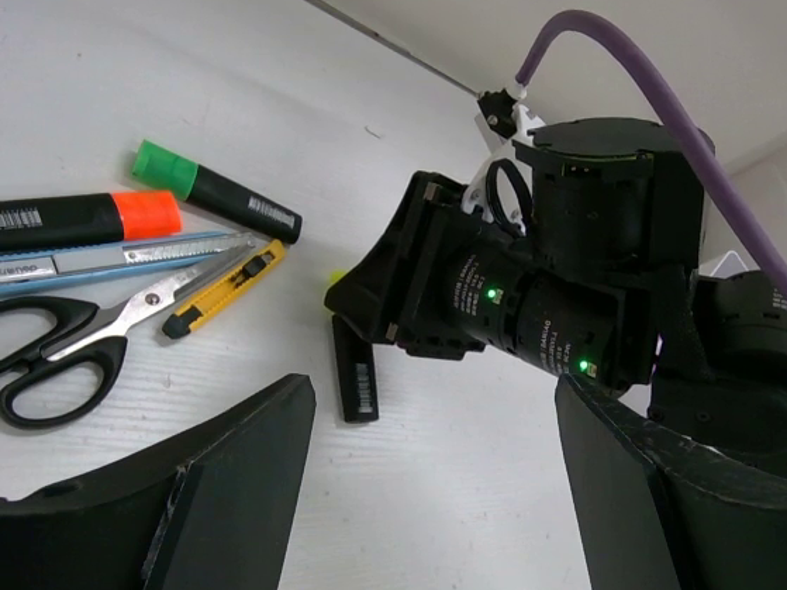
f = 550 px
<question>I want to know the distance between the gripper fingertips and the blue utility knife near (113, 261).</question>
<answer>9.0 in.</answer>
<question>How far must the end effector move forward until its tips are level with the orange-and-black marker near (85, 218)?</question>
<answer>5.5 in.</answer>
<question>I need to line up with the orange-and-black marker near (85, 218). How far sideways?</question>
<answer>Left by 7.3 in.</answer>
